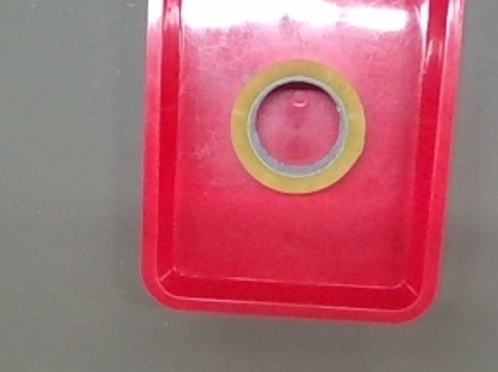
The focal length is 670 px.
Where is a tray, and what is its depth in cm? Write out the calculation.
Location: (336, 24)
Opposite edges: (147, 114), (451, 131)
Span in pixels = sqrt((451 - 147)^2 + (131 - 114)^2) = 304 px
Real span: about 26.3 cm
Distance from the camera = focal length * real span / span in pixels = 670 * 26.3 / 304 = 58.0 cm
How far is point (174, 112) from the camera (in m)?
0.597
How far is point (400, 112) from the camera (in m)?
0.596
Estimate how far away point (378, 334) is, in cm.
63.0
